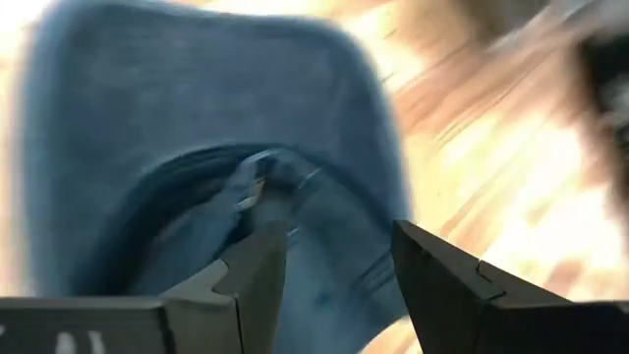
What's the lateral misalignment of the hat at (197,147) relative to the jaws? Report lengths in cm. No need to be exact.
left: 7
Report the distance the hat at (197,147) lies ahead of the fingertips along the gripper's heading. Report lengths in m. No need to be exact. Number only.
0.06
